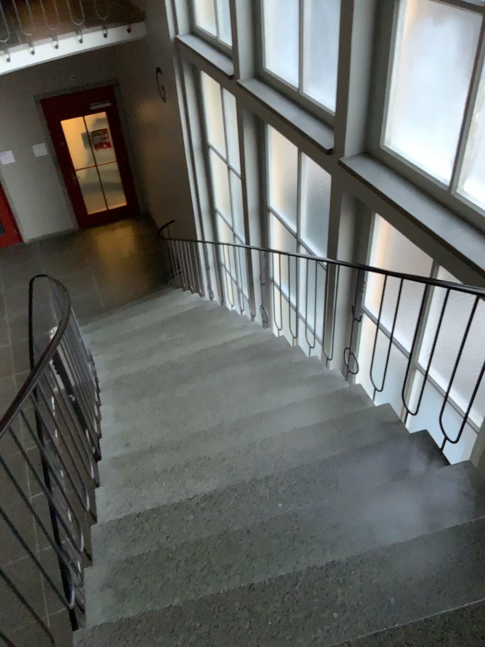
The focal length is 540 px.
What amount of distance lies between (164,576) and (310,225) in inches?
131

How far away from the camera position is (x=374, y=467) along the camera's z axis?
2436mm

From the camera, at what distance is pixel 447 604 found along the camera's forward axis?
5.42 ft

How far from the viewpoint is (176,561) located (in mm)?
2035

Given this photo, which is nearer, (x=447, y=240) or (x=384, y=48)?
(x=447, y=240)

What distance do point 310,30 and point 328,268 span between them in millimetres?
1583

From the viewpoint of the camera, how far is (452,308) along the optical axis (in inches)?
102

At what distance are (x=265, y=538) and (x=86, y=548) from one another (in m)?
0.70

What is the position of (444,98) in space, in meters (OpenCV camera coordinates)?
(0.98, -1.05, 2.60)

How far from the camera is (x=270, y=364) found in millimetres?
4098

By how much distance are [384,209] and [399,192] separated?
13 cm

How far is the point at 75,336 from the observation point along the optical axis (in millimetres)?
3148

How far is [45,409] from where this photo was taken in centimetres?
201

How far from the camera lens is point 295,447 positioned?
9.06ft

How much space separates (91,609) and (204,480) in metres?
0.86

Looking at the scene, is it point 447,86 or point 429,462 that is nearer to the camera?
point 429,462

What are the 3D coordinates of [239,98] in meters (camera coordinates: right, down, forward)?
(-0.01, -1.88, 4.64)

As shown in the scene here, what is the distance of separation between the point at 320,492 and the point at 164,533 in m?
0.68

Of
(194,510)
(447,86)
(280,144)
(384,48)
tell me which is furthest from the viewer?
(280,144)

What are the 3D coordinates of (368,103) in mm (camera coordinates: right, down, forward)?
(734, -1226, 3102)

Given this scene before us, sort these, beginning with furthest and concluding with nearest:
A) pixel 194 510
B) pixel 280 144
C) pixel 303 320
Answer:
pixel 280 144
pixel 303 320
pixel 194 510

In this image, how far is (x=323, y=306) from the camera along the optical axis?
370 centimetres

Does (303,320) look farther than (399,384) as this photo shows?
Yes
